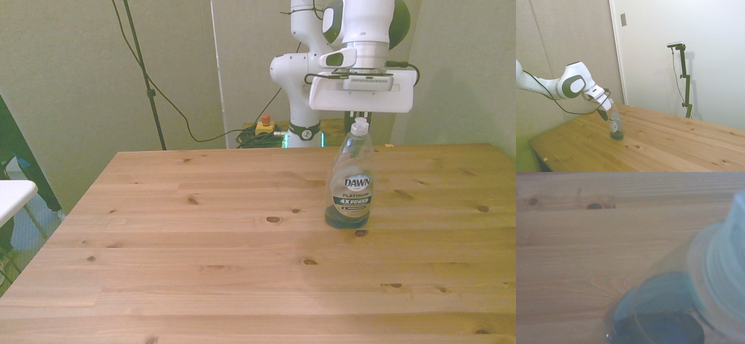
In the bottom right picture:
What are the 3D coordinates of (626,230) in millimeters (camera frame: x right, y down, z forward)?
(-5, -36, 336)

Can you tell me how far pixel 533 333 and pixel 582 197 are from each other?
18.2cm

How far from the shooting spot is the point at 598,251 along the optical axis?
0.32 meters

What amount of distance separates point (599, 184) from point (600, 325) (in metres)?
0.19

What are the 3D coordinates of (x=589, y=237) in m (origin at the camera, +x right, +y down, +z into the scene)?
(-0.053, -0.026, 0.329)

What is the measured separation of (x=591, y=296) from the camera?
0.986 ft

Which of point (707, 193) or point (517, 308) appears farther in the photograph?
point (707, 193)

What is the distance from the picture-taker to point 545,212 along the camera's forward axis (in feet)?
1.11

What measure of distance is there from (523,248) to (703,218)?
234 millimetres

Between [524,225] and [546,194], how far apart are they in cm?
5.2

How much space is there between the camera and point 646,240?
0.33 meters

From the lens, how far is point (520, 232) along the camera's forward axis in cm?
32.6

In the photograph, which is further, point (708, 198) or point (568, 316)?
point (708, 198)

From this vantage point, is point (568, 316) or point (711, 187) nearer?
point (568, 316)

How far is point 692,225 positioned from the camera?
344 millimetres

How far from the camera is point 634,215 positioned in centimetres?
34.5

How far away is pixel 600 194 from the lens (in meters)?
0.35

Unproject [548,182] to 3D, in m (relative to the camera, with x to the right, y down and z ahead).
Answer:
(-0.111, -0.103, 0.356)

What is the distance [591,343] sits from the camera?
0.28 meters

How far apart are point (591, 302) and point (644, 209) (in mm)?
142

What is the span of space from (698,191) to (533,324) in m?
0.27
